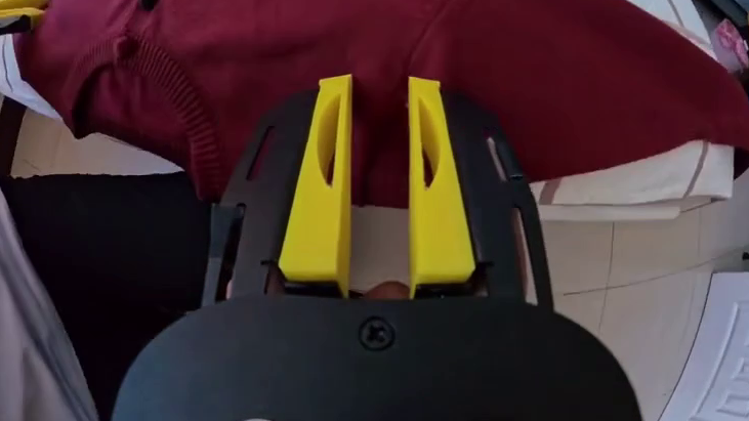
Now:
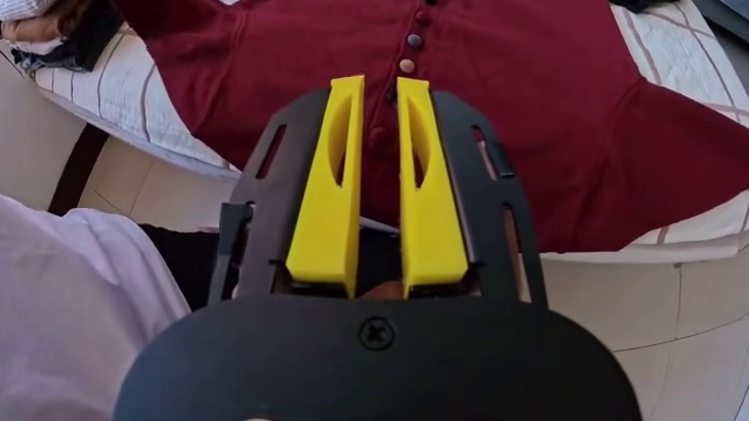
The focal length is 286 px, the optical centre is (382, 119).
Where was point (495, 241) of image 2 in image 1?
on the gripper
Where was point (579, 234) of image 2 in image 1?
[377, 180]
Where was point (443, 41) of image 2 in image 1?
out of view
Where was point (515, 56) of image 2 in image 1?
out of view
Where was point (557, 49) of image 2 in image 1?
out of view
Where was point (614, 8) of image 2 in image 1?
out of view
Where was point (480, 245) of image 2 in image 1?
on the gripper
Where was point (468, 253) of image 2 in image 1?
on the gripper
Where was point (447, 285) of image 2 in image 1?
on the gripper
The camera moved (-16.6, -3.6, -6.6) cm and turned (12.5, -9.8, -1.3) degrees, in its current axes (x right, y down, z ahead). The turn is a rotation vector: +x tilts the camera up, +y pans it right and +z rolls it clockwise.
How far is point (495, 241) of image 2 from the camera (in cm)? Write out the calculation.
In image 1: it moves with the camera, so can't triangulate
Estimated depth ≈ 6.5 cm
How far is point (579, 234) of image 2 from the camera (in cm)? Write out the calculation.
In image 1: (377, 180)
Lens distortion: too large to triangulate
Estimated depth ≈ 22.6 cm
